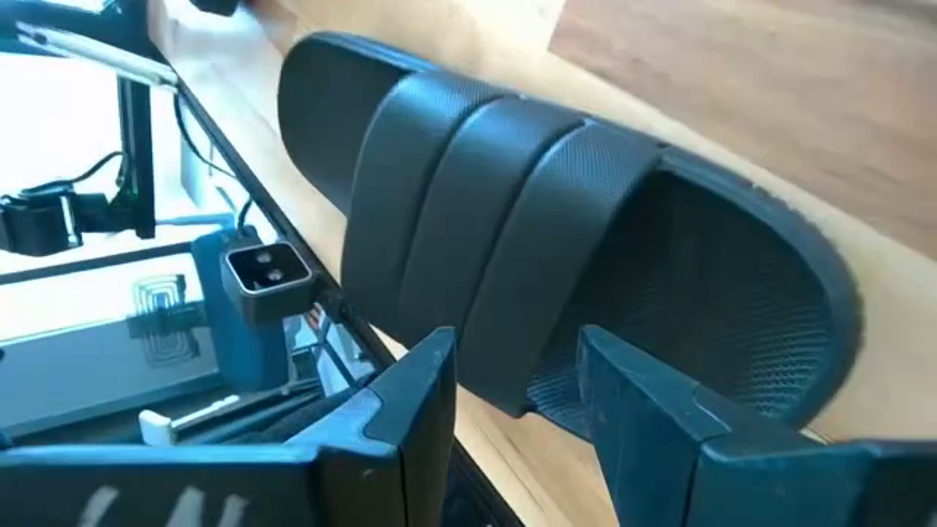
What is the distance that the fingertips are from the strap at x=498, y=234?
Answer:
approx. 39 mm
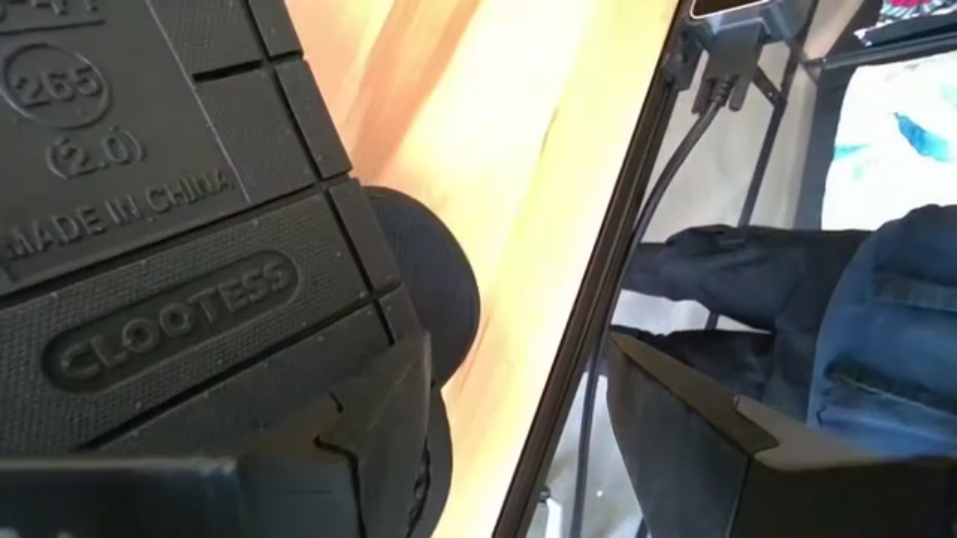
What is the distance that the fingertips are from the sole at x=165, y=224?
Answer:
approx. 78 mm
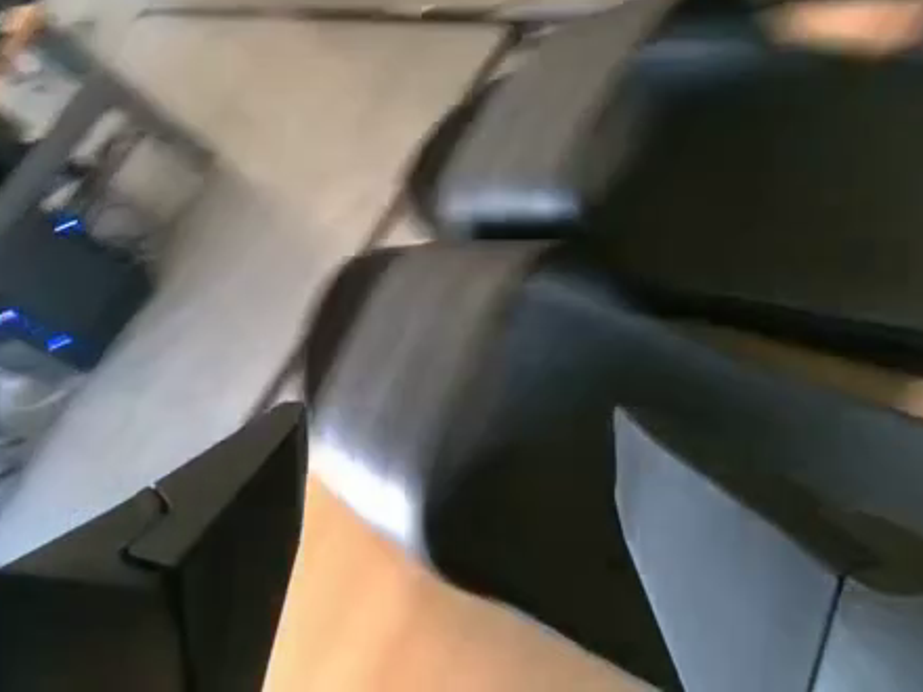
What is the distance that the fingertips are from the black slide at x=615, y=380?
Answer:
approx. 86 mm
